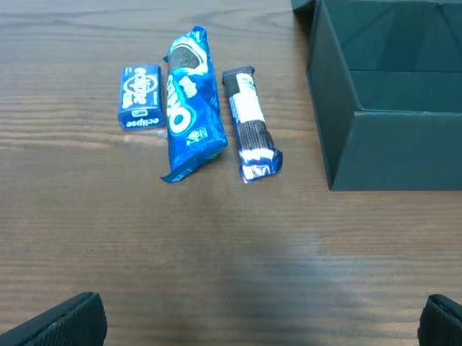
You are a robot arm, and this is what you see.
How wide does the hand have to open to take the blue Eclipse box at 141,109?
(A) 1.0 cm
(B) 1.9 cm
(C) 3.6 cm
(C)
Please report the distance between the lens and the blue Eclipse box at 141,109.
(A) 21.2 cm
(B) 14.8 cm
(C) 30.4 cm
(C)
